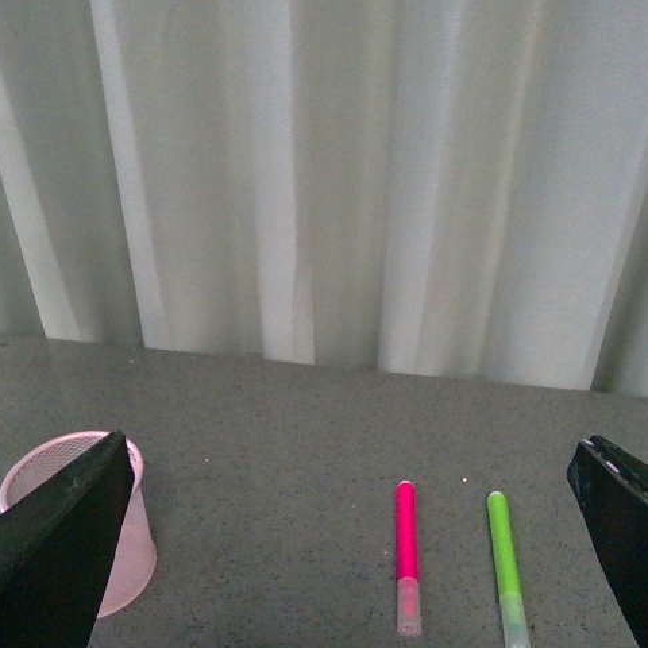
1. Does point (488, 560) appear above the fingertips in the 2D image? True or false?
False.
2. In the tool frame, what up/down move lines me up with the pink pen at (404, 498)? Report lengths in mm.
Down: 281 millimetres.
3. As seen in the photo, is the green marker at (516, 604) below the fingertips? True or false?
True.
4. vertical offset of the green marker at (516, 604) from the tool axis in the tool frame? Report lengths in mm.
Down: 277 millimetres.
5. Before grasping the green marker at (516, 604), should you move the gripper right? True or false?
True.
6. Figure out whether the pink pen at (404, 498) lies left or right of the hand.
Right.
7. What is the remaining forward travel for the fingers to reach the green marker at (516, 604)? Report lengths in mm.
Roughly 148 millimetres.
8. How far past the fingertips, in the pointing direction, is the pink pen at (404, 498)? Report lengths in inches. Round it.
Roughly 10 inches.
